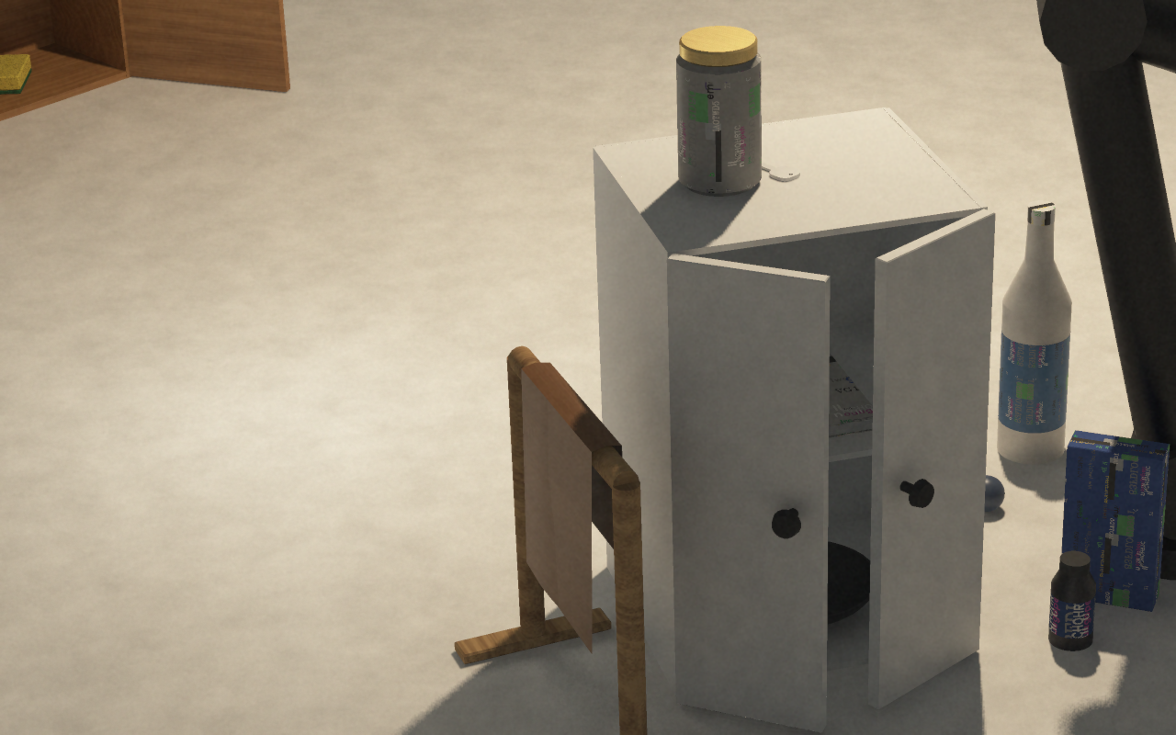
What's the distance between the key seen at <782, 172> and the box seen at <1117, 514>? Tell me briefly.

Close to 0.51 m.

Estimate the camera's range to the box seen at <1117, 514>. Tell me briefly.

Somewhere near 2.84 m.

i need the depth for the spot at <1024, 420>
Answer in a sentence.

I'd estimate 3.14 m.

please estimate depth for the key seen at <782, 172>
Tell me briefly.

About 2.69 m from the camera.

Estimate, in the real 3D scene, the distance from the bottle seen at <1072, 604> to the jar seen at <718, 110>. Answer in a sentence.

It comes to 0.62 m.

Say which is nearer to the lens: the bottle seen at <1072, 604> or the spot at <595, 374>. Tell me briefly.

the bottle seen at <1072, 604>

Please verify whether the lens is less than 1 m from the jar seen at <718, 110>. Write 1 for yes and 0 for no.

0

